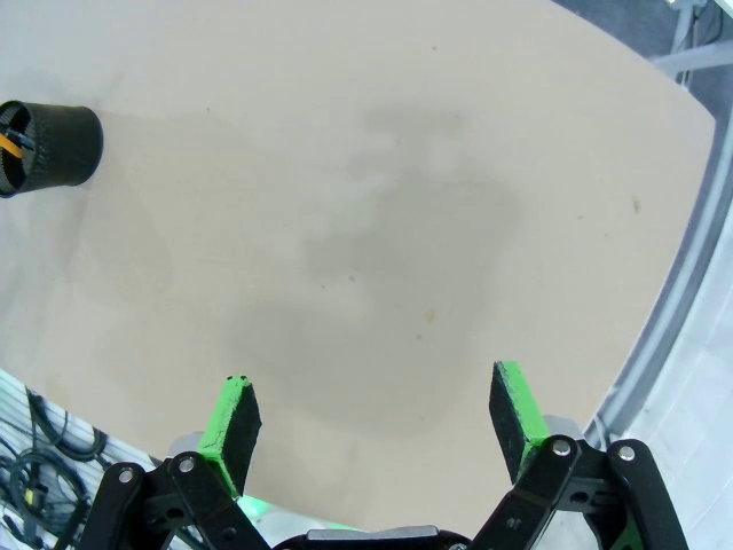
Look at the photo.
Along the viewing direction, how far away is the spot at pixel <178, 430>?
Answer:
The camera is 40.2 centimeters from the spot at pixel <178, 430>.
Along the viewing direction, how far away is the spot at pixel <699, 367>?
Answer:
The camera is 100.1 centimeters from the spot at pixel <699, 367>.
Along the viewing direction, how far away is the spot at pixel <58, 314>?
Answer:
The camera is 37.0 centimeters from the spot at pixel <58, 314>.
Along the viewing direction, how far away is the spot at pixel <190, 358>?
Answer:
The camera is 37.8 centimeters from the spot at pixel <190, 358>.
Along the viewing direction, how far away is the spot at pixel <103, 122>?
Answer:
The camera is 31.8 centimeters from the spot at pixel <103, 122>.
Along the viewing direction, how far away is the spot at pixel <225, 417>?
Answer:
The camera is 10.9 centimeters from the spot at pixel <225, 417>.
